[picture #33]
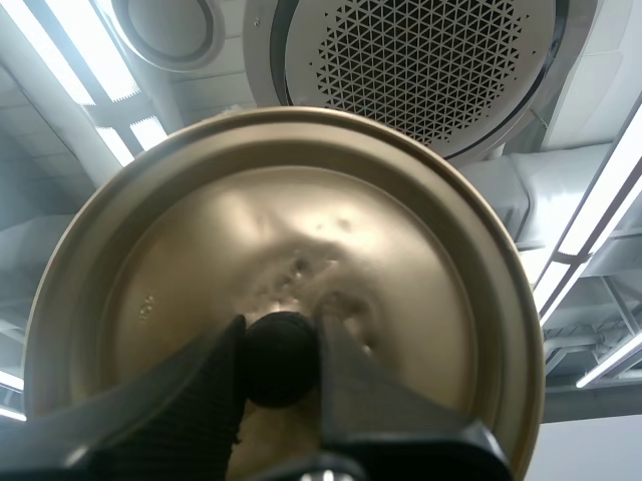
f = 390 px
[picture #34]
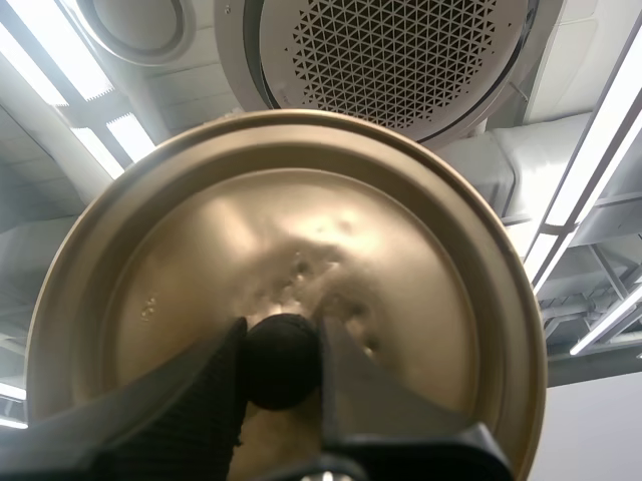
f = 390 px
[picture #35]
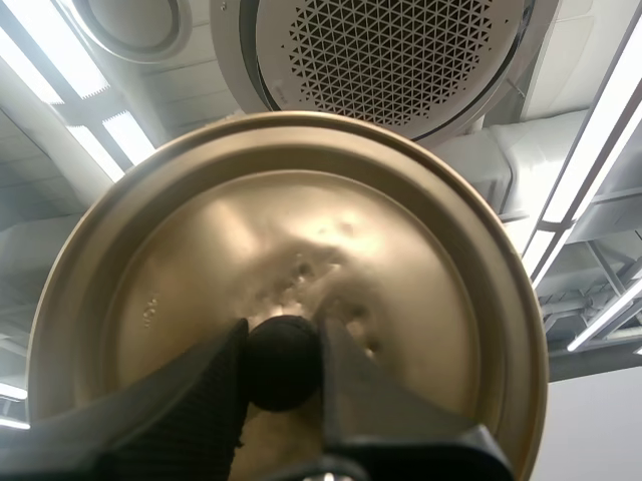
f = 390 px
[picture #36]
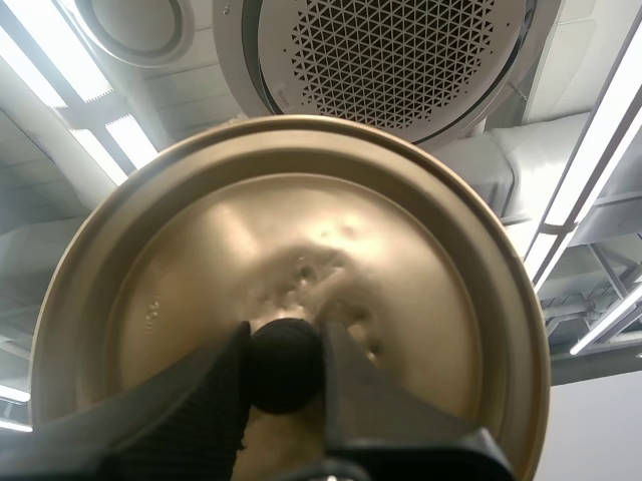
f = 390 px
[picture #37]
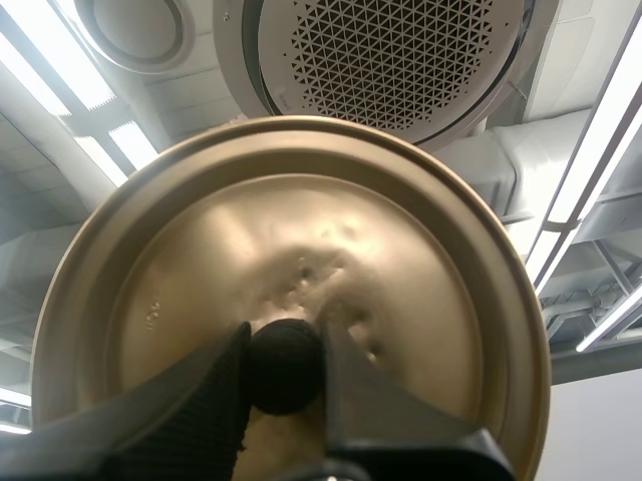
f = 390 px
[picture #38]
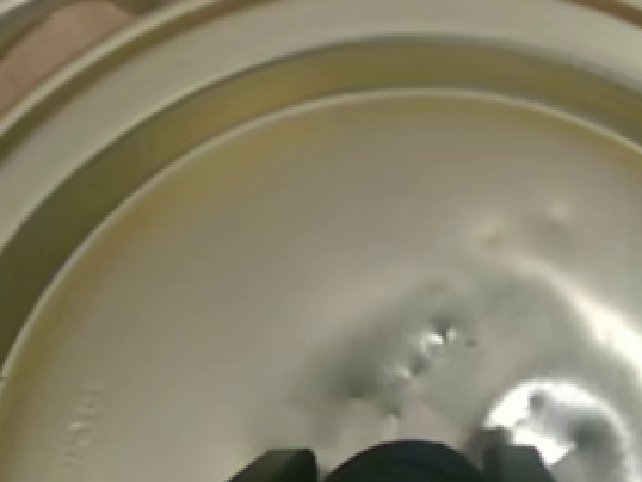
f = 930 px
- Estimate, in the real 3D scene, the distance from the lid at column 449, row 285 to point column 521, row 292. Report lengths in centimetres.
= 1
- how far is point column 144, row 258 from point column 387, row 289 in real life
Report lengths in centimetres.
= 4
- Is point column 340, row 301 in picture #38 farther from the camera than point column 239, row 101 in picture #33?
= No
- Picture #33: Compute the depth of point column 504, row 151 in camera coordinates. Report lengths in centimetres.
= 213
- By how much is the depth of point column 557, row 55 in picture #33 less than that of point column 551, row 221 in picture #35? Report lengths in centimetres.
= 92
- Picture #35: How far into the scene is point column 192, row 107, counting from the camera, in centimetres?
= 211
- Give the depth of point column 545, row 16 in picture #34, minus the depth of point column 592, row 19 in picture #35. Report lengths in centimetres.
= -46
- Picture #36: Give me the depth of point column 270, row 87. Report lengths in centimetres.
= 114
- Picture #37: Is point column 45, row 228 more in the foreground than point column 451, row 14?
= No
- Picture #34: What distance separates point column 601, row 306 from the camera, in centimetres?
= 402
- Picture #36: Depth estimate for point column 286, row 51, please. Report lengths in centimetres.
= 107
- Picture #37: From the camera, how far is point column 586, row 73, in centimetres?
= 183
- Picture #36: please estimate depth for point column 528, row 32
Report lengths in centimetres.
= 115
